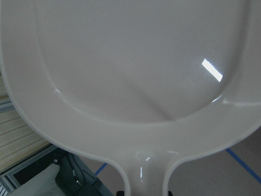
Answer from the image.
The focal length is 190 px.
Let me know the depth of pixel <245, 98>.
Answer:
The depth is 16.1 cm.
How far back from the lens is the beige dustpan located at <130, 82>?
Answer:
It's 18.4 cm away.
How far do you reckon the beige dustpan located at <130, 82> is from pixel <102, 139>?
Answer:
It comes to 6.1 cm.
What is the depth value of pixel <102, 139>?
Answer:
I'd estimate 15.8 cm.
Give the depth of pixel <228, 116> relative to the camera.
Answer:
Somewhere near 15.8 cm.
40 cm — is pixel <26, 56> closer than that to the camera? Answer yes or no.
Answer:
Yes.
